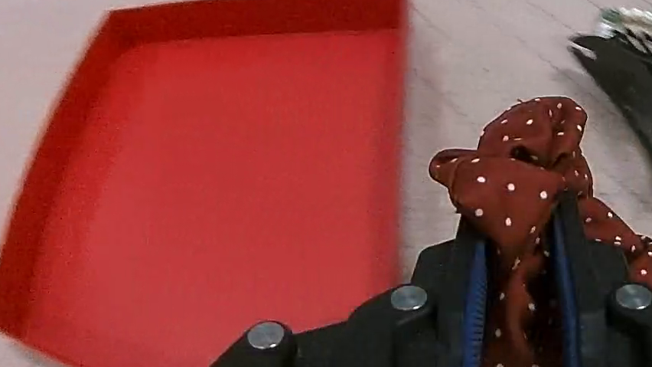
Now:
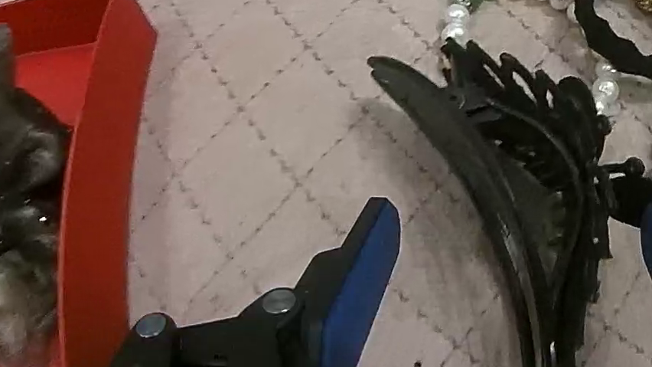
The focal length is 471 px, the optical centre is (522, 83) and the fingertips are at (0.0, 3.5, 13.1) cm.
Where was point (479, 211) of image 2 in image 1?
[629, 119]
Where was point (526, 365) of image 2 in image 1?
out of view
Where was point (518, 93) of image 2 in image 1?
[648, 56]
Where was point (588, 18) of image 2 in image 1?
out of view
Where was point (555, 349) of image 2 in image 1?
out of view
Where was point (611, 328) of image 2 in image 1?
out of view
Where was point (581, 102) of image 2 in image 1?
out of view
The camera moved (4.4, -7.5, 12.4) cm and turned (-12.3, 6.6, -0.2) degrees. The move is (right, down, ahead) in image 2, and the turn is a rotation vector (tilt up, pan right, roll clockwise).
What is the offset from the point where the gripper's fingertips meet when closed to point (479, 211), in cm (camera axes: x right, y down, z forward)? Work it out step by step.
Match in image 1: (629, 119)
Lens distortion: small
With the camera's turn undone = (629, 119) rotated by (12.3, -6.6, 0.2) degrees = (574, 18)
Disparity in y = 18 - 211 = -193 px
Pixels from centre = 18 - 83 = -65 px
Depth = (focal length × move down - pixels from centre × move ahead) / disparity = (471 × (-7.5) - (-65) × 12.4) / (-193) = (-3532.5 - (-806)) / (-193) = -2726.5 / (-193) = 14.1 cm
Right of the camera ≈ -1.3 cm
Down from the camera ≈ 4.0 cm
Offset = (right, down, depth) - fingertips = (-1.3, 4.0, 14.1) - (0.0, 3.5, 13.1) = (-1.3, 0.5, 1.0) cm
Between the fingers? maybe
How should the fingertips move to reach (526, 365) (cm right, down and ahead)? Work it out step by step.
Match in image 1: out of view, so can't triangulate
Estimated depth ≈ 11.9 cm
Right of the camera ≈ 0.1 cm
Down from the camera ≈ 8.2 cm
Offset = (right, down, depth) - fingertips = (0.1, 8.2, 11.9) - (0.0, 3.5, 13.1) = (0.1, 4.7, -1.2) cm
Between the fingers? no
